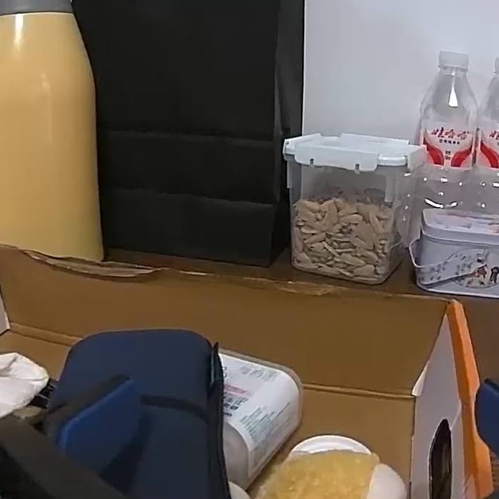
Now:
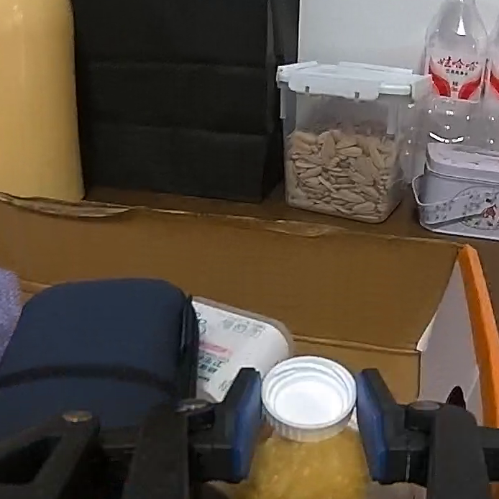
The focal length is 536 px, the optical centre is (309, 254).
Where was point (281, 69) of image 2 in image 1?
[287, 142]
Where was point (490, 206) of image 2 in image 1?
[480, 266]
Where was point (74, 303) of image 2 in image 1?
[117, 348]
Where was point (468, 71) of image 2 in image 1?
[460, 140]
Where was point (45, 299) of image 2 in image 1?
[86, 347]
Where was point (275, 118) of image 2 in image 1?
[282, 188]
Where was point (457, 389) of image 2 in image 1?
[444, 421]
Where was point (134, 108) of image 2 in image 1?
[151, 176]
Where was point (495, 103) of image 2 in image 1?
[486, 169]
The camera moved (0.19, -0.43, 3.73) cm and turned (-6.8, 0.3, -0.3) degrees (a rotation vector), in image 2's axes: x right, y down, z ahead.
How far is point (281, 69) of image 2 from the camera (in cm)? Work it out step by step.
Same point in image 1: (287, 142)
Lens distortion: too large to triangulate
Estimated depth ≈ 44.6 cm
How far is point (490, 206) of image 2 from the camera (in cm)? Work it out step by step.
Same point in image 1: (480, 266)
Lens distortion: too large to triangulate
Estimated depth ≈ 43.7 cm
